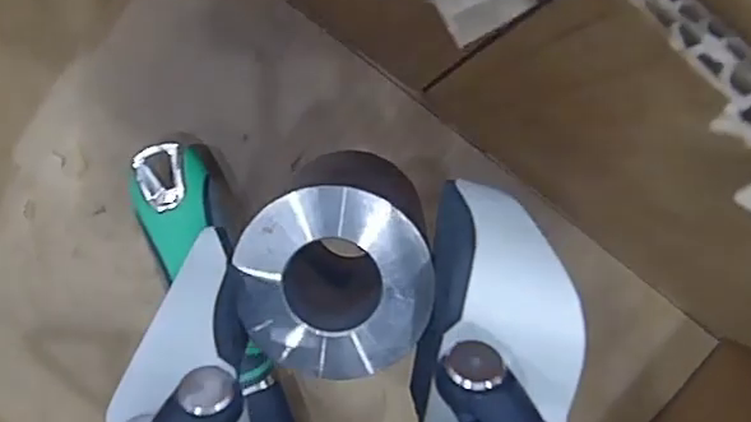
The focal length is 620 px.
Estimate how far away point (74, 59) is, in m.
0.214
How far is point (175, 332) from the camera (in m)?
0.102
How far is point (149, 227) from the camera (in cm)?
19.9
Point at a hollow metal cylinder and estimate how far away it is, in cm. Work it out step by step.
Location: (346, 324)
Opposite edges: (241, 278), (430, 254)
Span in the image = √((430 − 241)² + (278 − 254)²) = 191 px
True span ≈ 3.4 cm
Depth = focal length × true span ÷ span in the image = 620 × 3.4 ÷ 191 = 11.0 cm
